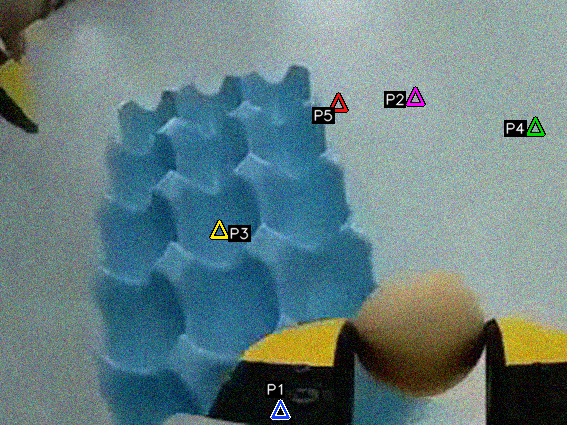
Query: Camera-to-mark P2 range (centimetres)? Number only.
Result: 31.2
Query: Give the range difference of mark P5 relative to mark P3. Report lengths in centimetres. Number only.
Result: 8.4
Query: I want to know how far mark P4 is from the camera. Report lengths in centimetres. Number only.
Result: 27.7
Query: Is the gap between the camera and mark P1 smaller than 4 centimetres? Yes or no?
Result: No
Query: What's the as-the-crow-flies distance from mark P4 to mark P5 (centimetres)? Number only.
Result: 15.4
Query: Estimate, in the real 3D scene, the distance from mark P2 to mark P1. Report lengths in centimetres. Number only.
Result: 28.8
